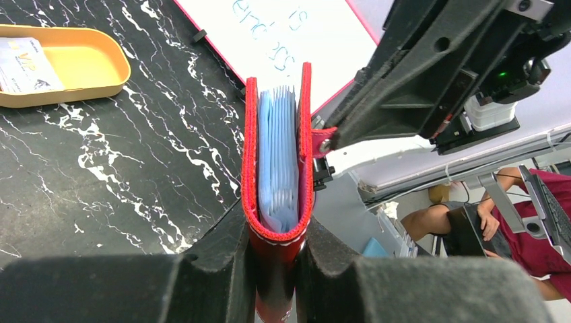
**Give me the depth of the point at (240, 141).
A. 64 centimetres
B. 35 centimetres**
A

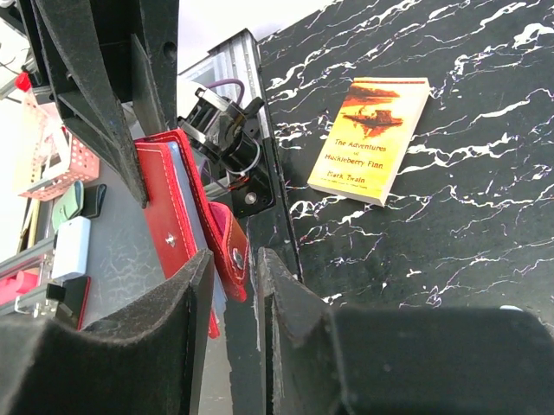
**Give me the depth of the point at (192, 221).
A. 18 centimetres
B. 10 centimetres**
A

